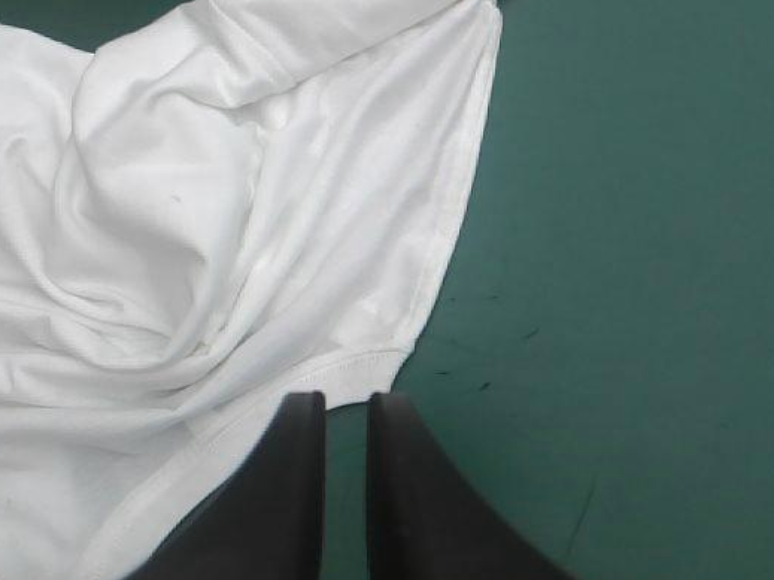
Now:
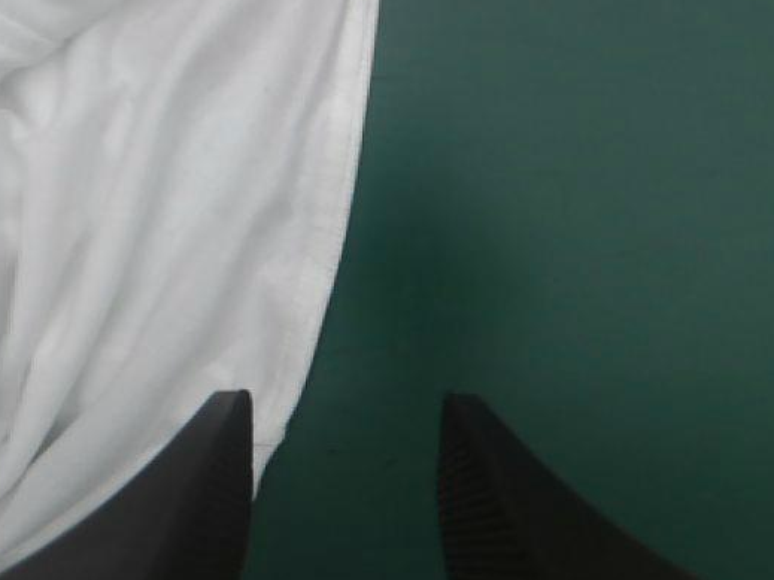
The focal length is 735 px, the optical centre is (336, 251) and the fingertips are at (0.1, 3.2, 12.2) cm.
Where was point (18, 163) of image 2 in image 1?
[259, 149]
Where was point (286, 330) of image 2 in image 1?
[419, 275]
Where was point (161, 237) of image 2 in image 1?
[337, 213]
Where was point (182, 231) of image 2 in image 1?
[352, 209]
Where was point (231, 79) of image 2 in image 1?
[395, 116]
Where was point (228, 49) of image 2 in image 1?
[396, 98]
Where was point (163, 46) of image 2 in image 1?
[355, 94]
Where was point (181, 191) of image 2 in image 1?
[355, 182]
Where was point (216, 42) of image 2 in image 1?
[389, 93]
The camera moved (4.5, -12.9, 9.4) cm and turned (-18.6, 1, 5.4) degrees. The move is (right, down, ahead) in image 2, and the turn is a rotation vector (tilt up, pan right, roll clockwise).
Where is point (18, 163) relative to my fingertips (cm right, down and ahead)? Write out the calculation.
Match in image 1: (259, 149)
Lens distortion: small
Corrected for the turn = (259, 149) rotated by (18.6, -1, -5.4) degrees = (215, -106)
Disparity in y = -106 - 163 = -269 px
Pixels from centre = -106 - 251 = -357 px
Depth = (focal length * move down - pixels from centre * move ahead) / disparity = (735 * (-12.9) - (-357) * 9.4) / (-269) = (-9481.5 - (-3355.8)) / (-269) = -6125.7 / (-269) = 22.8 cm
Right of the camera = (x - centre x) * depth / focal length = (18 - 336) * 22.8 / 735 = -9.9 cm
Down from the camera = (y - centre y) * depth / focal length = (163 - 251) * 22.8 / 735 = -2.7 cm
Offset = (right, down, depth) - fingertips = (-9.9, -2.7, 22.8) - (0.1, 3.2, 12.2) = (-10.0, -5.9, 10.6) cm
Would closing now pinch that exact spot? no
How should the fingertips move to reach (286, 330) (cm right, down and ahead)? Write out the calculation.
Match in image 1: (419, 275)
Lens distortion: small
Corrected for the turn = (419, 275) rotated by (18.6, -1, -5.4) degrees = (400, 23)
Disparity in y = 23 - 330 = -307 px
Pixels from centre = 23 - 251 = -228 px
Depth = (focal length * move down - pixels from centre * move ahead) / disparity = (735 * (-12.9) - (-228) * 9.4) / (-307) = (-9481.5 - (-2143.2)) / (-307) = -7338.3 / (-307) = 23.9 cm
Right of the camera = (x - centre x) * depth / focal length = (286 - 336) * 23.9 / 735 = -1.6 cm
Down from the camera = (y - centre y) * depth / focal length = (330 - 251) * 23.9 / 735 = 2.6 cm
Offset = (right, down, depth) - fingertips = (-1.6, 2.6, 23.9) - (0.1, 3.2, 12.2) = (-1.7, -0.6, 11.7) cm
Would closing now pinch that exact spot? no
